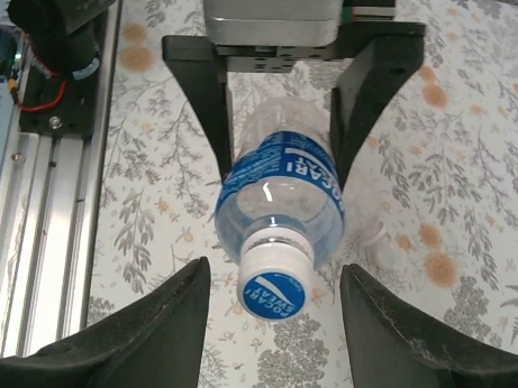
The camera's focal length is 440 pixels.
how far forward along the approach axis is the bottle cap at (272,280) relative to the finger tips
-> 0.007 meters
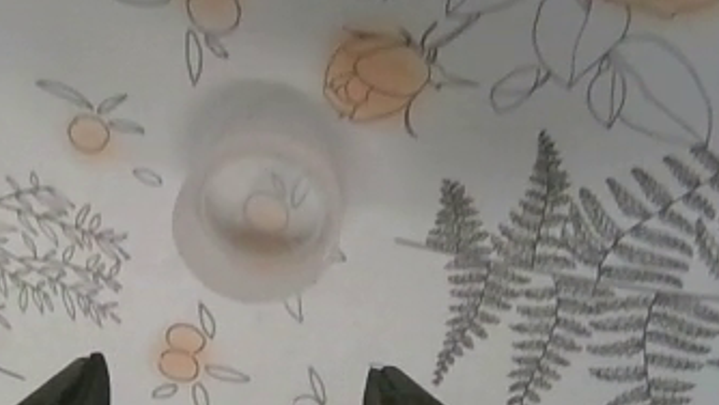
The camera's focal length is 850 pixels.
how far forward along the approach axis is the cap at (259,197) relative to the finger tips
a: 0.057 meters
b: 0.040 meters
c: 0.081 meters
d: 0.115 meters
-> b
